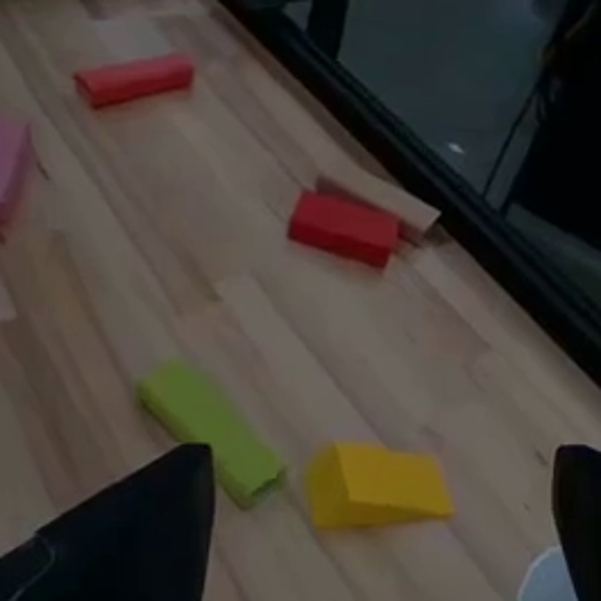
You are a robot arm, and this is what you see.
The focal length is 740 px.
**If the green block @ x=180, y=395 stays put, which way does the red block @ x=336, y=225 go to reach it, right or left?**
left

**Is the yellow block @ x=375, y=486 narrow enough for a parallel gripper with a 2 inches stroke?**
Yes.

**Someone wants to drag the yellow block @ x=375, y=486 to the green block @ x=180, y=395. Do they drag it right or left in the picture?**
left

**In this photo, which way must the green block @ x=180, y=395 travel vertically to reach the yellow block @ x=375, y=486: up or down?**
down

